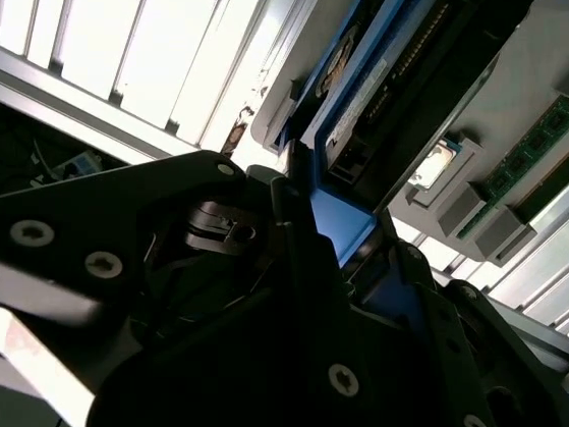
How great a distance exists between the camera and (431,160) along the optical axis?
0.254 m

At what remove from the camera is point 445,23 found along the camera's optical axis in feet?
0.355

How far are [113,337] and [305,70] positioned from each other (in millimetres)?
212

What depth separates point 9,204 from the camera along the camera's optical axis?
0.231 ft

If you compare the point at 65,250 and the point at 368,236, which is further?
the point at 368,236

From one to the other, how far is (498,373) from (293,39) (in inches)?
8.29

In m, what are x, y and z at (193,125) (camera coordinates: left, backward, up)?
(0.061, -0.275, 0.059)

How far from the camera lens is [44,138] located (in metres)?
1.184

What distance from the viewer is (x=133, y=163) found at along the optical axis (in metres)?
0.290

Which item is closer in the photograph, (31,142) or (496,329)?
(496,329)

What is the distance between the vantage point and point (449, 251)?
31.3 cm

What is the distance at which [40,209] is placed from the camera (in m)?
0.073

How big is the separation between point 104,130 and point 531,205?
300 millimetres

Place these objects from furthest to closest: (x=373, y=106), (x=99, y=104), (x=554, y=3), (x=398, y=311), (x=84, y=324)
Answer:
(x=99, y=104)
(x=554, y=3)
(x=373, y=106)
(x=398, y=311)
(x=84, y=324)

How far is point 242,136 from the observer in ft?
0.906

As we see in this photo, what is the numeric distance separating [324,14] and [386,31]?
0.114 metres

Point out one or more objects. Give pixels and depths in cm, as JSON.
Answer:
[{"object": "disk", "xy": [401, 82], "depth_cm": 11.7}]

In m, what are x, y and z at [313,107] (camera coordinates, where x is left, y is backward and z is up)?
(-0.014, -0.200, 0.053)
